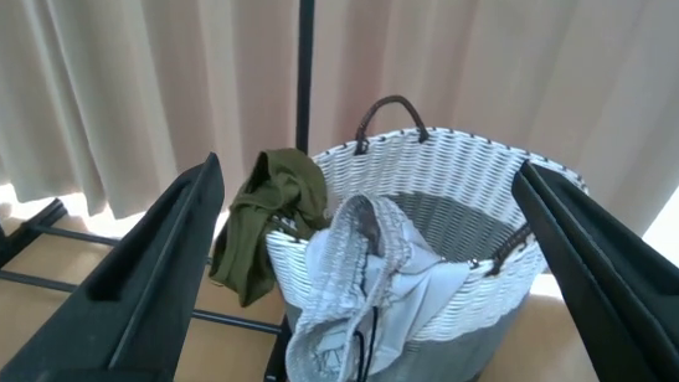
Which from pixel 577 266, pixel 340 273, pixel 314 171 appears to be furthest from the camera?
pixel 314 171

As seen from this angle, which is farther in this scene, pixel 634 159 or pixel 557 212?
pixel 634 159

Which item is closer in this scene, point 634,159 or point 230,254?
point 230,254

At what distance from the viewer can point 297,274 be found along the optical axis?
48.8cm

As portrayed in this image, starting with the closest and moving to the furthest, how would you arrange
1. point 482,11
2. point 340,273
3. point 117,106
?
1. point 340,273
2. point 482,11
3. point 117,106

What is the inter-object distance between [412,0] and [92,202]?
93.6 cm

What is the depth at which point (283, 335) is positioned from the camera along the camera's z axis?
862mm

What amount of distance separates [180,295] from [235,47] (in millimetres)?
750

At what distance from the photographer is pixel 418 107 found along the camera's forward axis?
2.771 feet

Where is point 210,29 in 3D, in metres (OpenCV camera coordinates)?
(-0.252, -0.318, 0.792)

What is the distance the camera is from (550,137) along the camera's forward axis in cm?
86.1

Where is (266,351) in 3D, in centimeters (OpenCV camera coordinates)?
(-15.3, 34.0, 85.1)

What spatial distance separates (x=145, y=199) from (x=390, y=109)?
69.5 cm

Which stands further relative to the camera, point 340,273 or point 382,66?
point 382,66

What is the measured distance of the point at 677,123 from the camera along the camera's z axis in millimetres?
808

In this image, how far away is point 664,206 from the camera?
0.910m

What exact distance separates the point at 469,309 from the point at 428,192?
1.256ft

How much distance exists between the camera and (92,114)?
3.059ft

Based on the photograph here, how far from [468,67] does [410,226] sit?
0.496 meters

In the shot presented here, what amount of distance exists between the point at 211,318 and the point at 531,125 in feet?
2.662

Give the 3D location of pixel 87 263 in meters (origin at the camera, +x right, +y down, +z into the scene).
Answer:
(-0.625, 0.181, 0.999)

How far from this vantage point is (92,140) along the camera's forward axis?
962mm

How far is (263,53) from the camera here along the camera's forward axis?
0.826 metres
